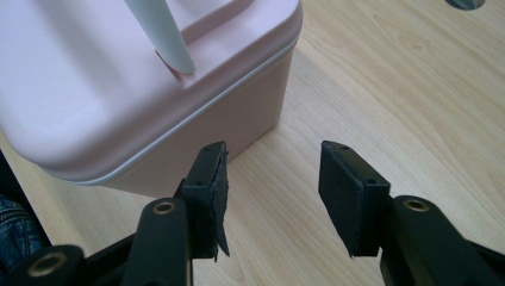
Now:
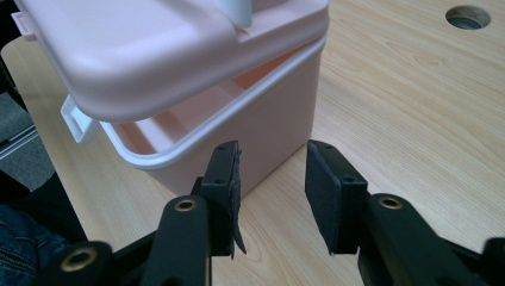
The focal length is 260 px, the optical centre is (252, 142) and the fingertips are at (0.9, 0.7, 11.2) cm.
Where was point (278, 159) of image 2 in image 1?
[242, 144]
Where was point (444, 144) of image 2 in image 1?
[409, 139]
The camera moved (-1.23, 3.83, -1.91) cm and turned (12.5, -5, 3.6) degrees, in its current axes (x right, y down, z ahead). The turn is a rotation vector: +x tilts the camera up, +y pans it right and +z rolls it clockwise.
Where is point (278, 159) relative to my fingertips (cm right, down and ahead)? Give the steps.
In image 1: (242, 144)
Lens distortion: small
Corrected for the turn = (242, 144) rotated by (-12.5, 5, -3.6) degrees = (267, 202)
Parallax in y = 202 - 159 = 43 px
Pixels from centre = 202 - 142 = 60 px
Depth = (focal length * move down - pixels from centre * move ahead) / parallax = (260 * 3.83 - 60 * (-1.91)) / 43 = (995.8 - (-114.6)) / 43 = 1110.4 / 43 = 25.8 cm
Right of the camera = (x - centre x) * depth / focal length = (278 - 252) * 25.8 / 260 = 2.6 cm
Down from the camera = (y - centre y) * depth / focal length = (159 - 142) * 25.8 / 260 = 1.7 cm
From the fingertips = (right, down, depth) - fingertips = (2.6, 1.7, 25.8) - (0.9, 0.7, 11.2) = (1.7, 1.0, 14.6) cm
Between the fingers? no
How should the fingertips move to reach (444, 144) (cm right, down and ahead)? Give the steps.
In image 1: (409, 139)
Lens distortion: small
Corrected for the turn = (409, 139) rotated by (-12.5, 5, -3.6) degrees = (446, 187)
Parallax in y = 187 - 144 = 43 px
Pixels from centre = 187 - 142 = 45 px
Depth = (focal length * move down - pixels from centre * move ahead) / parallax = (260 * 3.83 - 45 * (-1.91)) / 43 = (995.8 - (-85.95)) / 43 = 1081.75 / 43 = 25.2 cm
Right of the camera: about 18.9 cm
Down from the camera: about 0.2 cm
From the fingertips = (right, down, depth) - fingertips = (18.9, 0.2, 25.2) - (0.9, 0.7, 11.2) = (18.0, -0.5, 14.0) cm
Between the fingers? no
